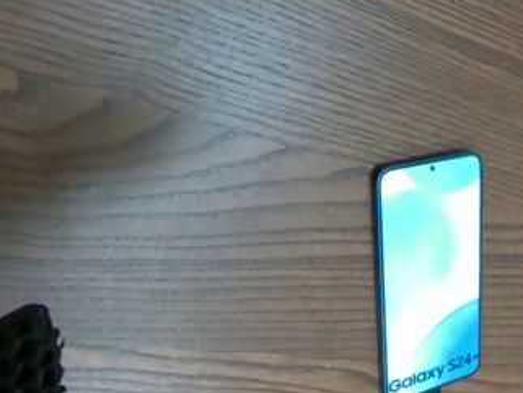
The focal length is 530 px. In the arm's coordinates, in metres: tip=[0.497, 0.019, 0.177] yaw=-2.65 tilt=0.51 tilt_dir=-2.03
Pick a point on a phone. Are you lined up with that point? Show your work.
Phone: at (429, 188)
Where the gripper would land: (155, 159)
Error right in the image ≈ 0.157 m
Error up in the image ≈ -0.027 m
Image right, in the arm's axes = (cos(yaw), sin(yaw)) = (cos(-2.65), sin(-2.65)) = (-0.882, -0.472)
Image up, in the arm's axes = (-sin(yaw), cos(yaw)) = (0.472, -0.882)
Move = error right × image right + error up × image up = 0.157 × (-0.882, -0.472) + (-0.027) × (0.472, -0.882) = (-0.151, -0.050) m
Goal = tip + move = (0.497, 0.019) + (-0.151, -0.050) = (0.346, -0.031) m
Distance to move = √((-0.151)² + (-0.050)²) = 0.159 m
Lined up (within 0.02 m)? 0.159 ≥ 0.02, so no
